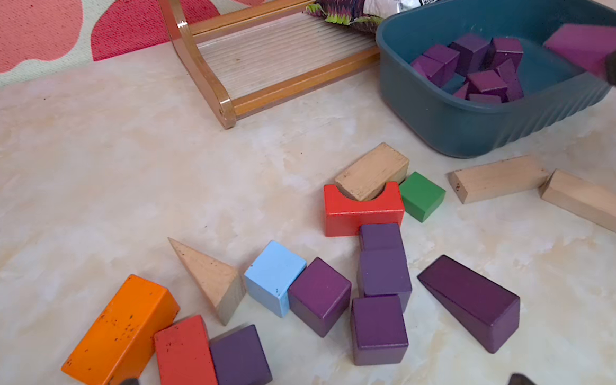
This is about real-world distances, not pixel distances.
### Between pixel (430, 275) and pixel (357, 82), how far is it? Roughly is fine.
About 24 cm

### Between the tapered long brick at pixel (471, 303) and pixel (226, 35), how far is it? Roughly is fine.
About 42 cm

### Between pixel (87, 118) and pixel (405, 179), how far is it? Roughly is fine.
About 33 cm

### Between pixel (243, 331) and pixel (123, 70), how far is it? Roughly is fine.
About 36 cm

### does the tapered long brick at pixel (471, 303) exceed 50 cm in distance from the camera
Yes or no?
No

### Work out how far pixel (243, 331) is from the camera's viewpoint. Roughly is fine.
About 22 cm

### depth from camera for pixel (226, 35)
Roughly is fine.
About 47 cm

